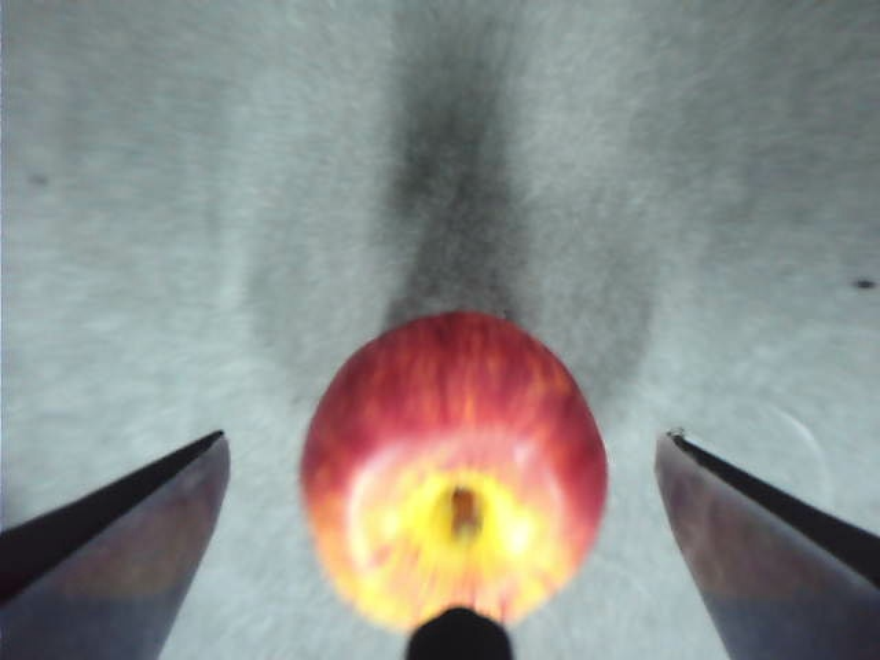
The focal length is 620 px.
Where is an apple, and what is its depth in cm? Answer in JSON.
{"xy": [454, 468], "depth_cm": 12.2}
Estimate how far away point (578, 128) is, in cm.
18.0
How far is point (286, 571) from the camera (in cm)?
21.5
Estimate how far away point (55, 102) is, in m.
0.19
